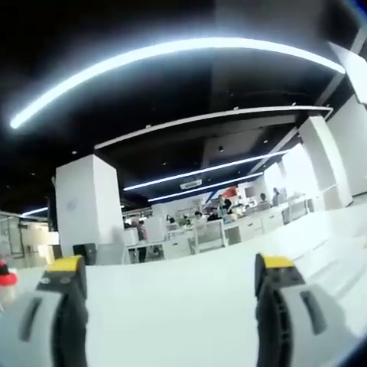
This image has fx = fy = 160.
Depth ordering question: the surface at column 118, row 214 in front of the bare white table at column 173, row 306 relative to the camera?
No

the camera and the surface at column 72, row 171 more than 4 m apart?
No

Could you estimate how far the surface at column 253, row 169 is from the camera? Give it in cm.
I'd estimate 552.5 cm.

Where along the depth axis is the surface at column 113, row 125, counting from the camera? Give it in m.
Around 2.555 m.

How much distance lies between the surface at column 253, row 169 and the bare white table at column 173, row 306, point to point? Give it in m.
It comes to 5.847 m.

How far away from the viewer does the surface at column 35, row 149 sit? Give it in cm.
215.6 cm, roughly.

